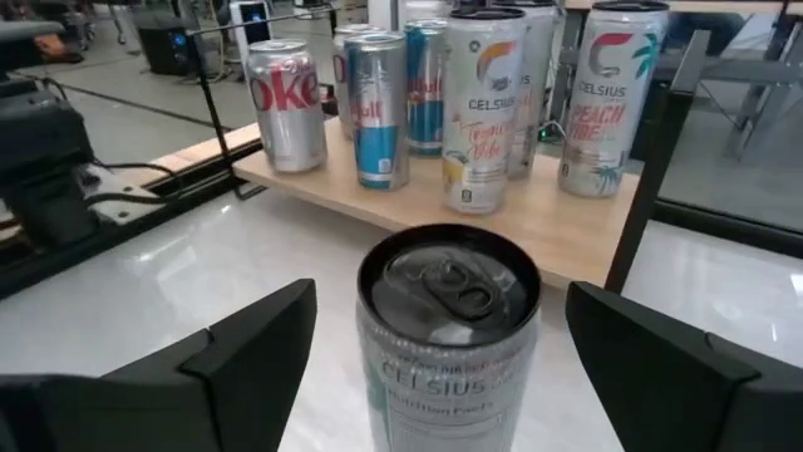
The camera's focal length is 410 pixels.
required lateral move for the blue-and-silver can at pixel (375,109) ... left
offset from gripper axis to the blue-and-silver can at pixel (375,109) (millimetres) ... 38 left and 26 up
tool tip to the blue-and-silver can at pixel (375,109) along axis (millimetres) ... 268
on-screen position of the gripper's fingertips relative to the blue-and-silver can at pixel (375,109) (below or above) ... below
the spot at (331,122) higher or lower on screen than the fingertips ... higher
